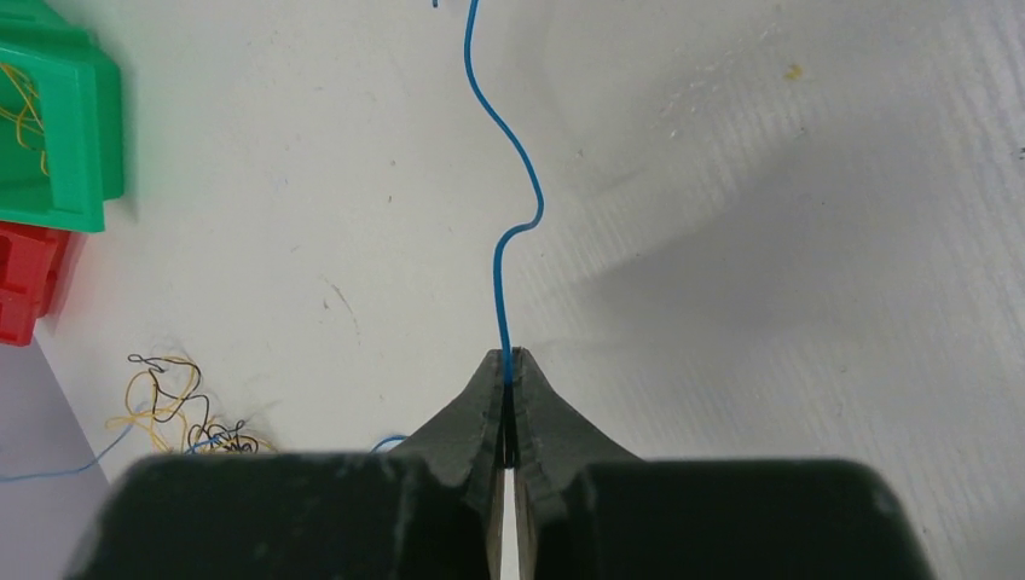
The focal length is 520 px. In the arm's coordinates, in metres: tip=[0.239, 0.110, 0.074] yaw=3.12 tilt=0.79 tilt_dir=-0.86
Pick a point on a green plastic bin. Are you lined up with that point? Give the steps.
Green plastic bin: pixel (47, 48)
Going straight down, the gripper lands at: (599, 299)
Gap right in the picture ≈ -0.343 m
Gap up in the picture ≈ 0.106 m
Picture right, in the arm's axes = (cos(yaw), sin(yaw)) = (cos(3.12), sin(3.12)) = (-1.000, 0.022)
Picture up, in the arm's axes = (-sin(yaw), cos(yaw)) = (-0.022, -1.000)
Move = gap right × picture right + gap up × picture up = -0.343 × (-1.000, 0.022) + 0.106 × (-0.022, -1.000) = (0.341, -0.114) m
Target = tip + move = (0.239, 0.110) + (0.341, -0.114) = (0.580, -0.004) m
Length of the move = √(0.341² + (-0.114)²) = 0.360 m
Lined up (within 0.02 m)? 0.360 ≥ 0.02, so no
